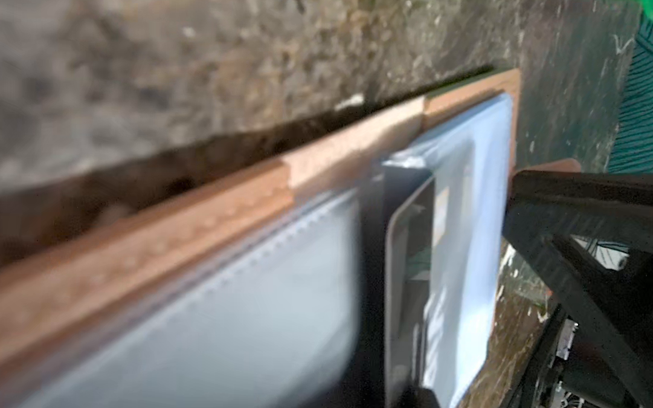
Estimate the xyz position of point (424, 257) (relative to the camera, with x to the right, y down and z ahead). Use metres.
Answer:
(0.022, 0.011, 0.086)

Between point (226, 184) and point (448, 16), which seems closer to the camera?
point (226, 184)

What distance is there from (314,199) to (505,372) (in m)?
0.23

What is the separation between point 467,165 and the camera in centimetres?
9.5

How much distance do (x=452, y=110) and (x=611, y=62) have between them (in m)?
0.33

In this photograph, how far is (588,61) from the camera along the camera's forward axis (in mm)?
237

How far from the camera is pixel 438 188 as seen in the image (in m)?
0.09

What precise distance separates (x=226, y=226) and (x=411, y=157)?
3.9 centimetres

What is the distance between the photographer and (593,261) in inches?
5.46

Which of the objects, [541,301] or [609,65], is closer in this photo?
[541,301]

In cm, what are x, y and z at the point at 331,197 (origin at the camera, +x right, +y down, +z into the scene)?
(0.1, -0.1, 6.6)

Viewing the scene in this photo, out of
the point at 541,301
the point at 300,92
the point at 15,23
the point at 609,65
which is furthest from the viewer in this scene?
the point at 609,65

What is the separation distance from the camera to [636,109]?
1.661ft

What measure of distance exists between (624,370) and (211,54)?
0.15m

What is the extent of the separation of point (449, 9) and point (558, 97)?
0.14 m

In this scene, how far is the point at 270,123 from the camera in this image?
62 mm

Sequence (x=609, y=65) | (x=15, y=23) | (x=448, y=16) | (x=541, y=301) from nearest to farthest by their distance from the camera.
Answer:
(x=15, y=23)
(x=448, y=16)
(x=541, y=301)
(x=609, y=65)

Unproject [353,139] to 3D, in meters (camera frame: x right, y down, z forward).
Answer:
(0.005, -0.010, 0.069)

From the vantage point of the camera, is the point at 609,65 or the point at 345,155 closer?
the point at 345,155

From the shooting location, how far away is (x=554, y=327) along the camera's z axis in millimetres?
324

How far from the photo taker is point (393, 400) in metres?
0.09

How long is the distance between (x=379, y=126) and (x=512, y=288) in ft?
0.54

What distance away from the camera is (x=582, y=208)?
12.1 cm
